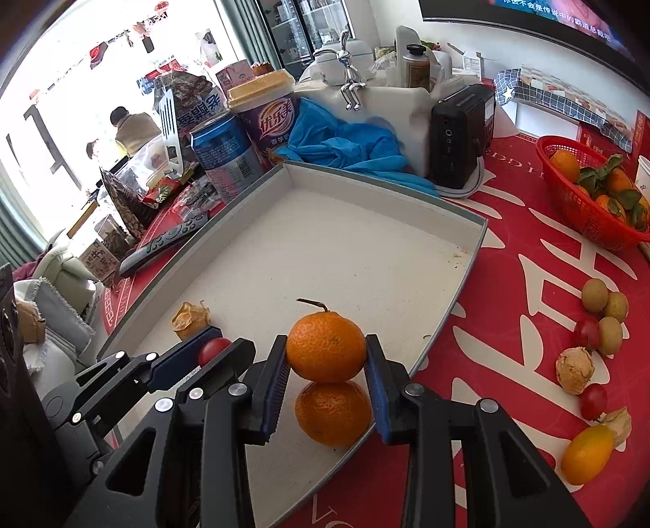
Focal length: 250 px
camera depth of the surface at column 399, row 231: 19.2 cm.
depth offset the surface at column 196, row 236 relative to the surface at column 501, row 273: 5.5 cm.
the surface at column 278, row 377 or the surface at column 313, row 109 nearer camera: The surface at column 278, row 377.
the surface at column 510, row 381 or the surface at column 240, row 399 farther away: The surface at column 510, row 381.
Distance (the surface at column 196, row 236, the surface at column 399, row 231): 17.9 cm.
